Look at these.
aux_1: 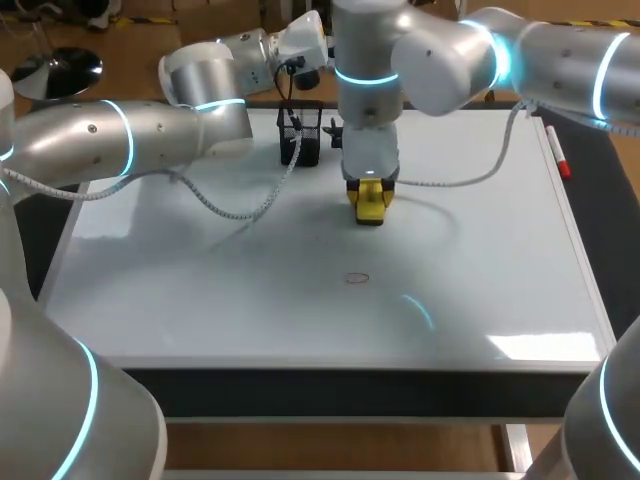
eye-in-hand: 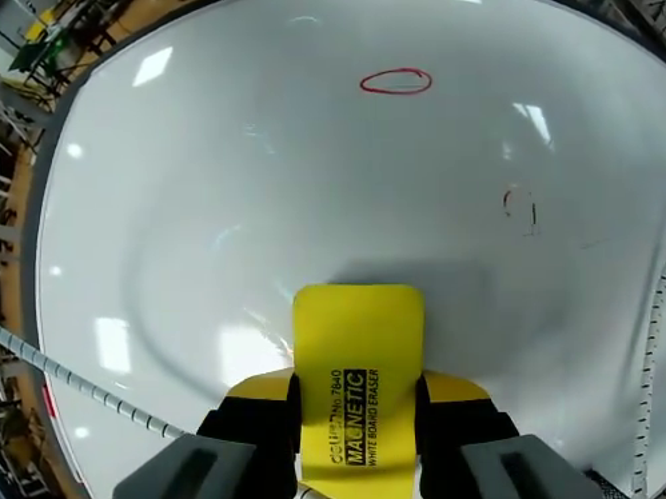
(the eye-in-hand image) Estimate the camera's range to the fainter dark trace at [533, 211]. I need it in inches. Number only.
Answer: 4.6
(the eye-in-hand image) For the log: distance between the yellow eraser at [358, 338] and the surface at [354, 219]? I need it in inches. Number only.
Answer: 2.3
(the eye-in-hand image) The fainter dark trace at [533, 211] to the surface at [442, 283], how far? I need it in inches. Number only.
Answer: 2.5
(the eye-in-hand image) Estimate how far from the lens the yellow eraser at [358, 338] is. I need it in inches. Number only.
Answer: 3.6
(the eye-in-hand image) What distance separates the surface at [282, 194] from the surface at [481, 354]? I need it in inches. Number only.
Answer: 4.9
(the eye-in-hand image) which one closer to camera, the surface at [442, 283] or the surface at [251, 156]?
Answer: surface at [442, 283]
